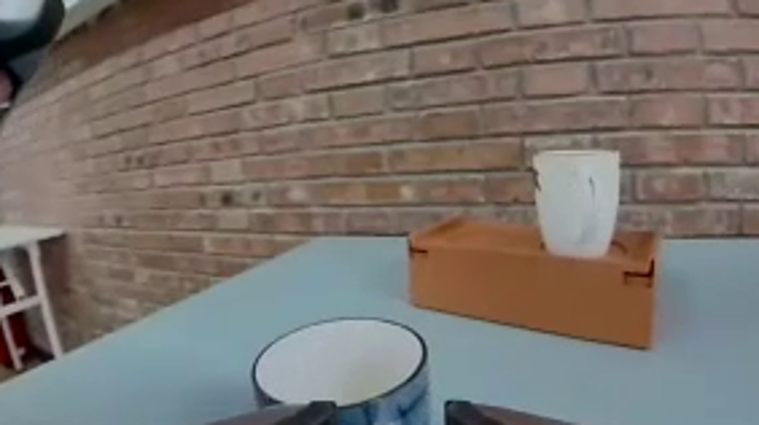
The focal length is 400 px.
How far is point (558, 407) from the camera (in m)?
0.241
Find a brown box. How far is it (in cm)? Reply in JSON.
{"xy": [496, 273], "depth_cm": 36.3}
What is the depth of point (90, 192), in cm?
122.4
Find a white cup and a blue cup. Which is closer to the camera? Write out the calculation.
White cup: at (571, 181), depth ~ 31.1 cm
Blue cup: at (370, 367), depth ~ 18.4 cm
Depths: 18.4 < 31.1
Closer: blue cup
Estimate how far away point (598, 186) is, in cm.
30.2
